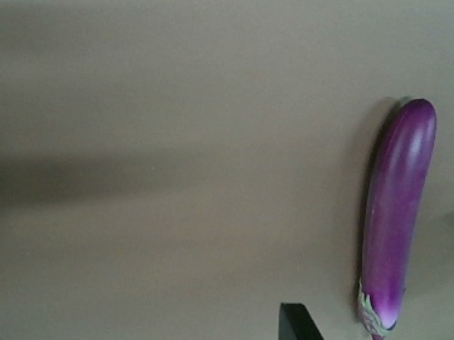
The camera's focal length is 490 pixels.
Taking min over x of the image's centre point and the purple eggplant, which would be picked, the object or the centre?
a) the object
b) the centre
b

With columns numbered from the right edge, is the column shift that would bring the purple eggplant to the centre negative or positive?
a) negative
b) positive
b

